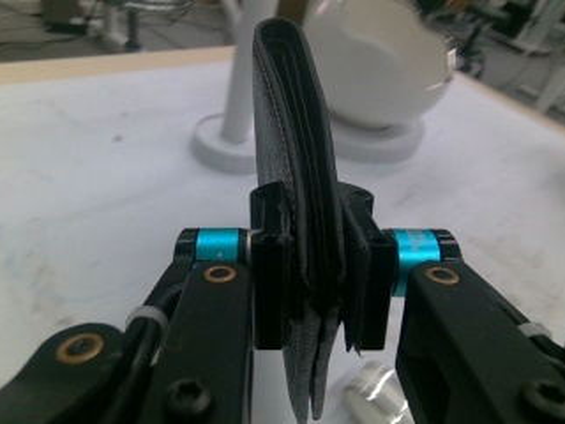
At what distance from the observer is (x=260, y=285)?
0.086m

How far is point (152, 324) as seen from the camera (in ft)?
0.223

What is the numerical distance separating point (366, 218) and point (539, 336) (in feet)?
0.135

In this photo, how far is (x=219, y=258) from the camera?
9.0 cm

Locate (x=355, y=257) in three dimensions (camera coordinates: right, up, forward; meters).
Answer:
(0.016, -0.010, 0.085)

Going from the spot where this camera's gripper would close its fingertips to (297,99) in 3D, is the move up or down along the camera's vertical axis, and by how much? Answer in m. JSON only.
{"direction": "up", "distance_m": 0.034}

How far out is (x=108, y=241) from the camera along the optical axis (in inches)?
7.89

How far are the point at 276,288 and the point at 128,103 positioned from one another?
269 mm

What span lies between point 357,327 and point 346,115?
26.7cm

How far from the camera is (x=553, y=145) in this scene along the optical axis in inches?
19.02

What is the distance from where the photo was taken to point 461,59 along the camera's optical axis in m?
2.774

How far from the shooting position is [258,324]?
8.8 centimetres

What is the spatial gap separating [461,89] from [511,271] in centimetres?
38.1

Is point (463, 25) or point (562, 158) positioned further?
point (463, 25)

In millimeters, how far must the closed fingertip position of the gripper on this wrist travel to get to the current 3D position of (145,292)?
107

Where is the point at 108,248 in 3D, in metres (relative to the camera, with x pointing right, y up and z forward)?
(-0.091, -0.019, 0.197)

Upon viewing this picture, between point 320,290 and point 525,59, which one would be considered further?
point 525,59

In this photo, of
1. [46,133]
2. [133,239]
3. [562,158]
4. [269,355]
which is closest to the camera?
[269,355]

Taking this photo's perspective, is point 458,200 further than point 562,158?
No

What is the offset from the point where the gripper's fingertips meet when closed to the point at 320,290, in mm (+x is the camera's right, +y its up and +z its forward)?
(2, -10, -26)

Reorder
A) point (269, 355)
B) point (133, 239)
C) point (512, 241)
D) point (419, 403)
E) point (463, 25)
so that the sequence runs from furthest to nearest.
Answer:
1. point (463, 25)
2. point (512, 241)
3. point (133, 239)
4. point (269, 355)
5. point (419, 403)

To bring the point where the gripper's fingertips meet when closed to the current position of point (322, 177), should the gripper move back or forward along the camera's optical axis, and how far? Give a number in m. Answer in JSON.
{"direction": "back", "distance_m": 0.025}

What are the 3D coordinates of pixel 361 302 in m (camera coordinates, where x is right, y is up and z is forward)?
(0.017, -0.020, 0.084)

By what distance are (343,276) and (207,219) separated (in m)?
0.156

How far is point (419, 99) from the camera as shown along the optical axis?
304mm

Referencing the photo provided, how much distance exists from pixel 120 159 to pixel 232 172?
74mm

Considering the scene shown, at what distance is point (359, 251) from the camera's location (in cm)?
8.4
